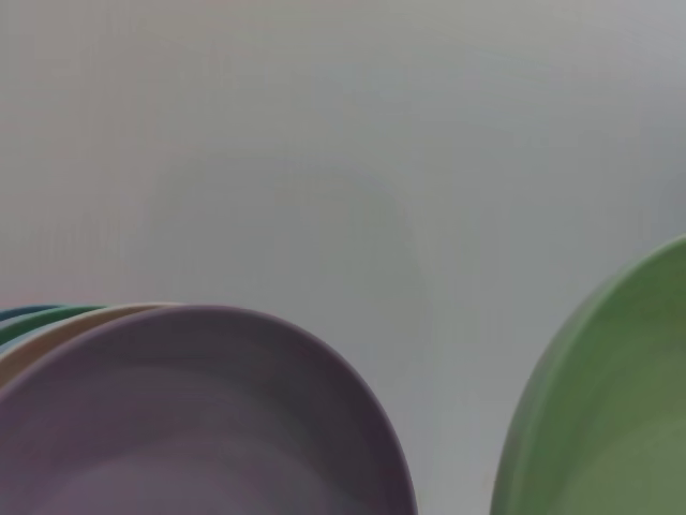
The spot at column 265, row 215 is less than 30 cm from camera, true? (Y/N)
N
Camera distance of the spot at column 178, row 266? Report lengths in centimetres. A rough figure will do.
43
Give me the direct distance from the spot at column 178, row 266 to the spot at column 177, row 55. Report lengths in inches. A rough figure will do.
6
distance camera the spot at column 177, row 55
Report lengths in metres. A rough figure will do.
0.45
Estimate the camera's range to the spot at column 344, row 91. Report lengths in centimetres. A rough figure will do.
48
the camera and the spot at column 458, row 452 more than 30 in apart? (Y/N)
N
